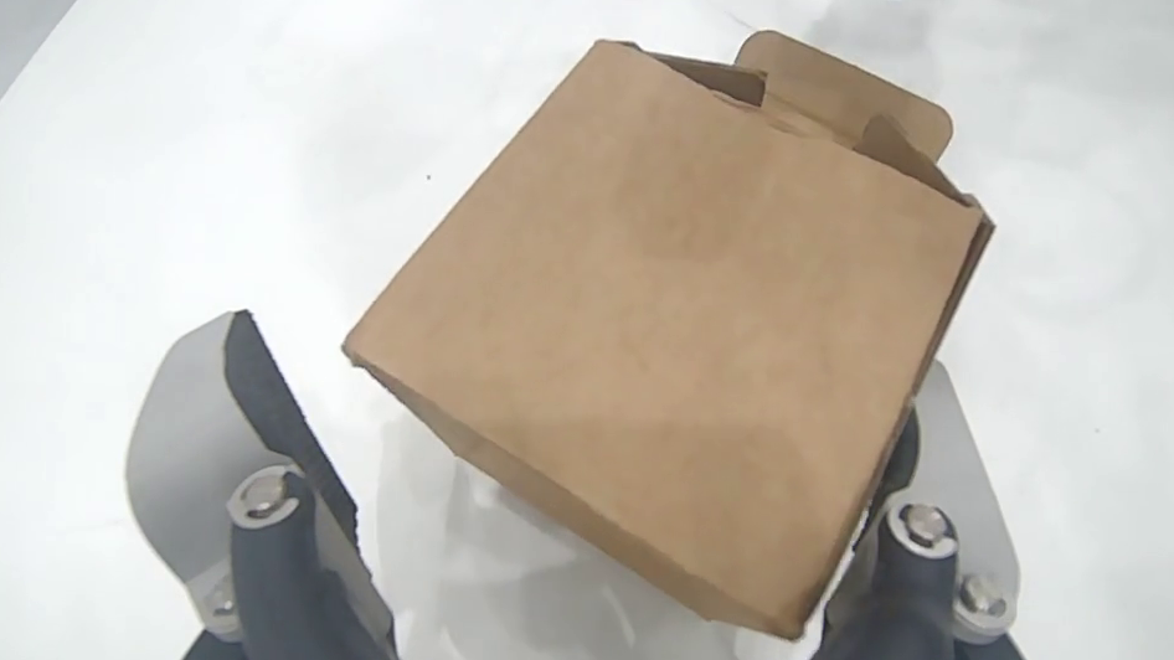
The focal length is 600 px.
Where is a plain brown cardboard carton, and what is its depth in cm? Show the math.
Location: (683, 315)
Endpoints: (499, 155), (905, 416)
Span in pixels = √((905 - 499)² + (416 - 155)²) = 483 px
True span ≈ 8.2 cm
Distance = focal length · true span / span in pixels = 600 · 8.2 / 483 = 10.2 cm
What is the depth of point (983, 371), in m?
0.175
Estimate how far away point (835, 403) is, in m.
0.091
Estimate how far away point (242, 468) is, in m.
0.081
